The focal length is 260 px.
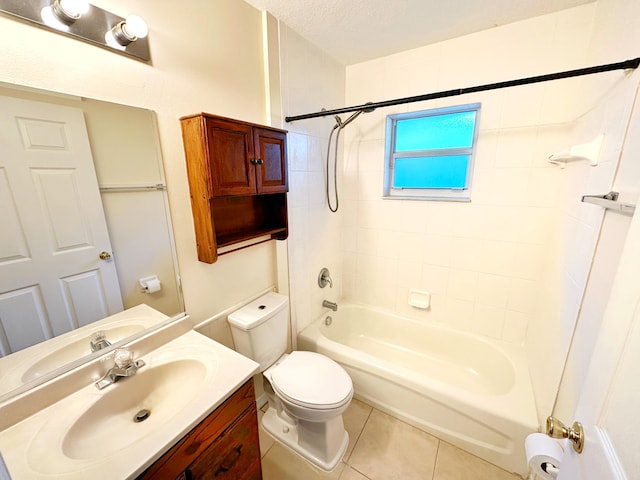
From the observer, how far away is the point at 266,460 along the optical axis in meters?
1.48

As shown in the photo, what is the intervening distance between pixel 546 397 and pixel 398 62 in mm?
2222

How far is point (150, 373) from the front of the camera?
1.01 metres

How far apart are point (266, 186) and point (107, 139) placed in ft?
2.16

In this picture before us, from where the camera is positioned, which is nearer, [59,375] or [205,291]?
[59,375]

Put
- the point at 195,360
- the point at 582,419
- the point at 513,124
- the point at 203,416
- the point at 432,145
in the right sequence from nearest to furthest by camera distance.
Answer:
1. the point at 582,419
2. the point at 203,416
3. the point at 195,360
4. the point at 513,124
5. the point at 432,145

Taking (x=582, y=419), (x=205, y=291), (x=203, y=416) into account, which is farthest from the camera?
(x=205, y=291)

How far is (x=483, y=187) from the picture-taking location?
1783mm

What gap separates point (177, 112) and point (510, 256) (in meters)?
2.13

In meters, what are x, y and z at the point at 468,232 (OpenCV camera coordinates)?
(1.07, -0.05, 1.88)

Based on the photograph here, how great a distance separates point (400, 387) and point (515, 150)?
166cm

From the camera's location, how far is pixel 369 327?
2404mm

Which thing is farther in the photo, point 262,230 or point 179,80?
point 262,230

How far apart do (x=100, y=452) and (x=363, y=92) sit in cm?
245

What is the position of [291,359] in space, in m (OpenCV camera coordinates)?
(-0.17, 0.72, 1.56)

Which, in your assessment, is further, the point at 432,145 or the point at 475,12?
the point at 432,145

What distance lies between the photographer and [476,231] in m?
1.85

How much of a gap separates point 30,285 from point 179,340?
0.55 metres

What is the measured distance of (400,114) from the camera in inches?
77.7

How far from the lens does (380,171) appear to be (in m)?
2.12

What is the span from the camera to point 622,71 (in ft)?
3.37

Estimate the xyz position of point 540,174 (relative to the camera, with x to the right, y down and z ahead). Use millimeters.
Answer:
(1358, -404, 1601)

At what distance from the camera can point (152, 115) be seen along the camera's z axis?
1.04 meters
